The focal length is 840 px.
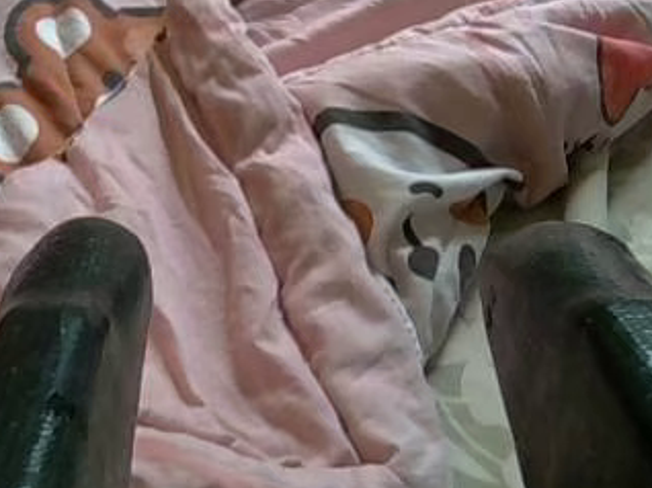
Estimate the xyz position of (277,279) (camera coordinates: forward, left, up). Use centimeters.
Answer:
(36.8, 2.2, -1.6)

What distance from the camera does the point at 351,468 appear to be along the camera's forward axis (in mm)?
312

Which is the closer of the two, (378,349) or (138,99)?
(378,349)

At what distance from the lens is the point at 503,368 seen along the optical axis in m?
0.103

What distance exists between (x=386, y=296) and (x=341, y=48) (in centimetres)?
16.7

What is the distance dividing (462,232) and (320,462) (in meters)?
0.146

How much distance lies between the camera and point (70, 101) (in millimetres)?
473

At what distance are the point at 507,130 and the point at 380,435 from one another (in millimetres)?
178

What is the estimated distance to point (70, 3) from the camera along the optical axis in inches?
20.94

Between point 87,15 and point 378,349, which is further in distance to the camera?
point 87,15

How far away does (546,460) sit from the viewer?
0.086 metres

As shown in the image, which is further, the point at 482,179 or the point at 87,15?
the point at 87,15

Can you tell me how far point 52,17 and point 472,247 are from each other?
314mm

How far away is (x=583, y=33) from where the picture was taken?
439mm

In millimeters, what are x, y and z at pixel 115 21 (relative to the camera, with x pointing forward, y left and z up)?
(518, 136, 144)

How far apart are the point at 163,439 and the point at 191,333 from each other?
0.063m

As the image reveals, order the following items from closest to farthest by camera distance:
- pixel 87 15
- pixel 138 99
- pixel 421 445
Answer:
pixel 421 445 → pixel 138 99 → pixel 87 15

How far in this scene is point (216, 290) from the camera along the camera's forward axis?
0.359m

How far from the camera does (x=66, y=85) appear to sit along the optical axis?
48.2cm

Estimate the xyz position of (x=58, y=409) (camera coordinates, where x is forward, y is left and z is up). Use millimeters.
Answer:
(65, 21, -13)

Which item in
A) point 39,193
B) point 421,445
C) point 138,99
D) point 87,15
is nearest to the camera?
point 421,445

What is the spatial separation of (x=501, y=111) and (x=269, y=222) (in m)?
0.133

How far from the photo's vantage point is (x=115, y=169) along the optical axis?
40.0 cm
